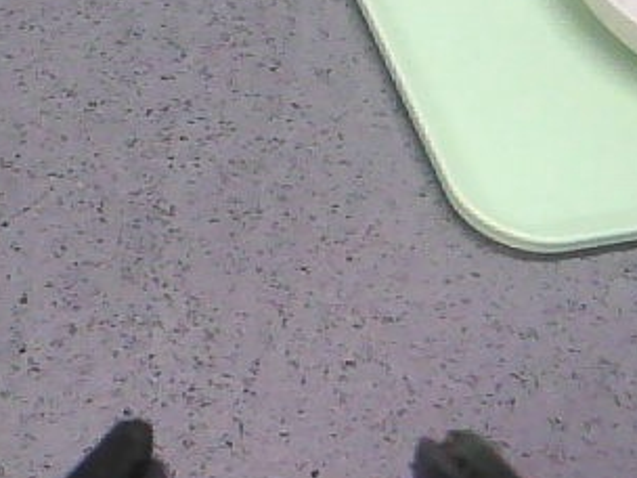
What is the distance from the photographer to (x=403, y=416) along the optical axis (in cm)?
32.4

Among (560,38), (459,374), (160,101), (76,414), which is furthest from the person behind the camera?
(560,38)

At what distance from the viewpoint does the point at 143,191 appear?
0.370m

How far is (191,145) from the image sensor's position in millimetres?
386

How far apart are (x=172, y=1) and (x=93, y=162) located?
0.098 metres

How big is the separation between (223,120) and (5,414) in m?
0.144

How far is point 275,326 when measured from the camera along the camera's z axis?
13.37 inches

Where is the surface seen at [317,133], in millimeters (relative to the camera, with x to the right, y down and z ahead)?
(0, -41, 398)

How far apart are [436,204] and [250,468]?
129mm

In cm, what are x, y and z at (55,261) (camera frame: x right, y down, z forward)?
(-8.9, 0.7, 34.7)

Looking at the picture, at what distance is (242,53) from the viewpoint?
422mm

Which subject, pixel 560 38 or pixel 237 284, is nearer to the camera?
pixel 237 284

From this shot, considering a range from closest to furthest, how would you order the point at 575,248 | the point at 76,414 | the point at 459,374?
the point at 76,414, the point at 459,374, the point at 575,248

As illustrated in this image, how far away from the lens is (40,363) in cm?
32.1

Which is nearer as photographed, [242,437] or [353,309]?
[242,437]

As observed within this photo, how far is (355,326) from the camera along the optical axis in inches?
13.51

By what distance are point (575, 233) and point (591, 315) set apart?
0.029 meters

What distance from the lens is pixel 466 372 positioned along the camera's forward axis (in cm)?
33.7

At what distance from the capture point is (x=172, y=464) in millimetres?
304

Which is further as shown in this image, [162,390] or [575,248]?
[575,248]

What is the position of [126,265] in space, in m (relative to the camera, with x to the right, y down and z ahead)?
(-0.065, 0.009, 0.349)

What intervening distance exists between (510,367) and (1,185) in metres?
0.188

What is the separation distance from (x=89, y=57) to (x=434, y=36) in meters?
0.144
